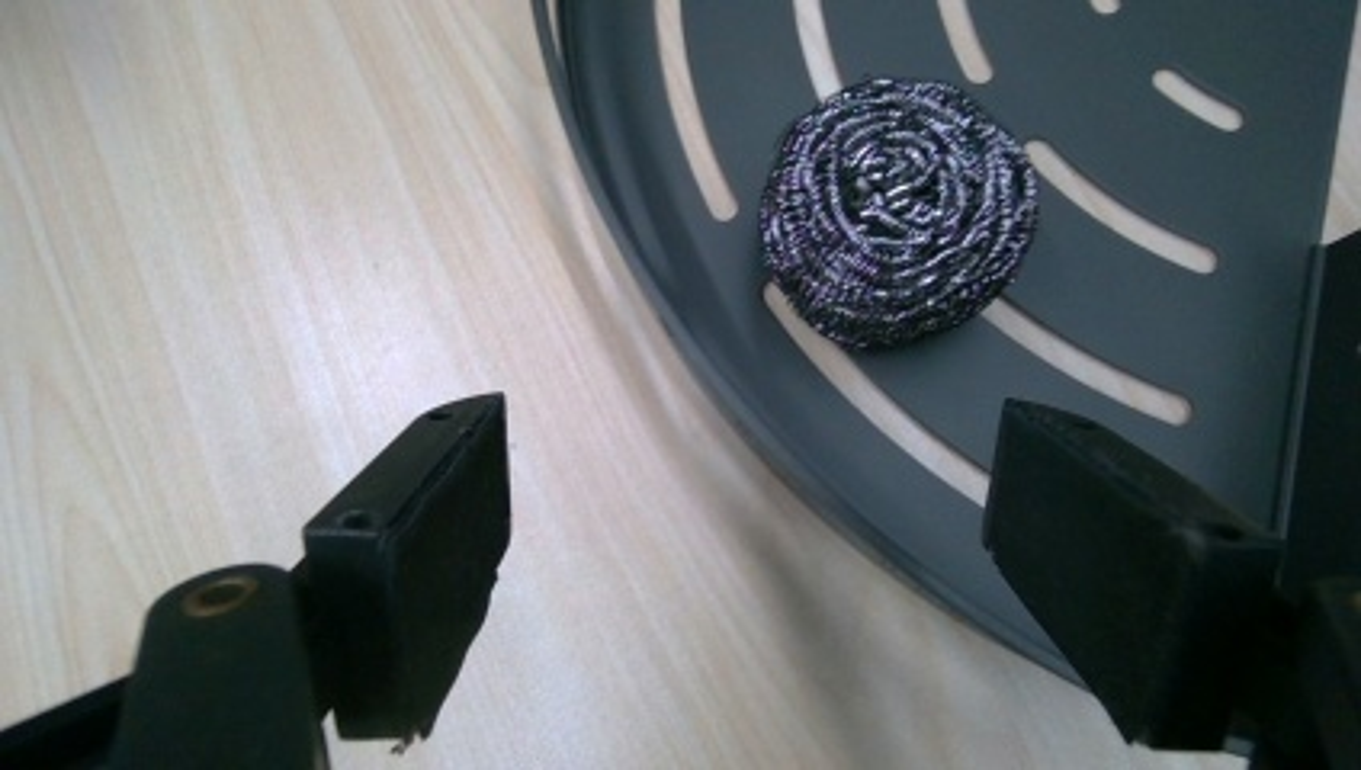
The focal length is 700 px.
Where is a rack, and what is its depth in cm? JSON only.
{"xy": [1160, 210], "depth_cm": 18.1}
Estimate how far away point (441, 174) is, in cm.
20.0
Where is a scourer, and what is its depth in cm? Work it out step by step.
Position in the image: (900, 210)
Edges: (789, 293), (999, 129)
Size in pixels = sqrt((999 - 789)**2 + (293 - 129)**2) = 266 px
Real size ~ 5.7 cm
Distance = focal length * real size / size in pixels = 700 * 5.7 / 266 = 15.0 cm
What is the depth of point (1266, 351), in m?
0.173
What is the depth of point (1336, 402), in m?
0.159
